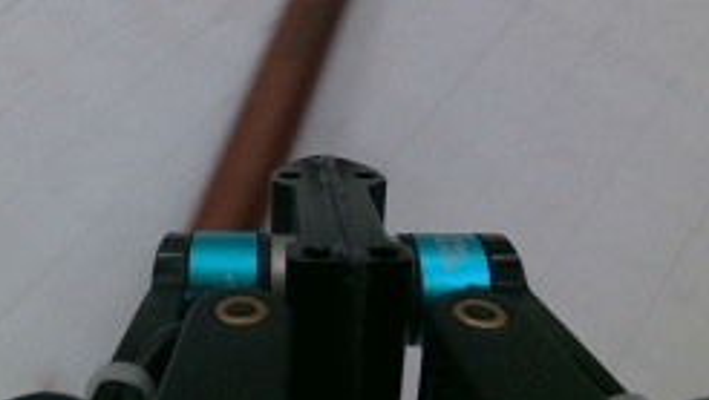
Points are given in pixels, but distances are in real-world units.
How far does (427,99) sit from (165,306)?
125 millimetres

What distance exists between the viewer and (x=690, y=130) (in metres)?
0.192

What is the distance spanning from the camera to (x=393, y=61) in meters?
0.192

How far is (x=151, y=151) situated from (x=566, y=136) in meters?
0.117

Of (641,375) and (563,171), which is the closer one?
(641,375)

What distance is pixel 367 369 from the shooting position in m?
0.083

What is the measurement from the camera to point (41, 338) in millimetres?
145

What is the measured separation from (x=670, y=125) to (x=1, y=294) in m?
0.189

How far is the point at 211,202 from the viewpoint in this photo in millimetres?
161

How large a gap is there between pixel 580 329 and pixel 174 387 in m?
0.127

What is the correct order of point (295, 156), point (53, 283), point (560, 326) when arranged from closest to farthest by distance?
1. point (560, 326)
2. point (53, 283)
3. point (295, 156)

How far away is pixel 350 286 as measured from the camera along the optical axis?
0.264 feet

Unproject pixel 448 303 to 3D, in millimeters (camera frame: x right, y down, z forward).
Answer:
(11, 12, 77)

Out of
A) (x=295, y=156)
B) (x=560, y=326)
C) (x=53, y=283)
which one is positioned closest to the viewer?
(x=560, y=326)

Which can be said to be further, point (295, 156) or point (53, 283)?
point (295, 156)

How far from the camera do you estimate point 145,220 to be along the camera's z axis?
161 mm

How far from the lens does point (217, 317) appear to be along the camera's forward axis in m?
0.070

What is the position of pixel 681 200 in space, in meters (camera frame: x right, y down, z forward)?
(0.087, 0.000, 0.182)

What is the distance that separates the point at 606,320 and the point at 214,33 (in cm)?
13.5

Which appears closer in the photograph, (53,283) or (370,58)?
(53,283)

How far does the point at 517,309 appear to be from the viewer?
77 millimetres

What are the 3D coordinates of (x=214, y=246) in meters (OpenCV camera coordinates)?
(-0.020, 0.006, 0.085)

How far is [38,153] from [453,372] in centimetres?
14.2
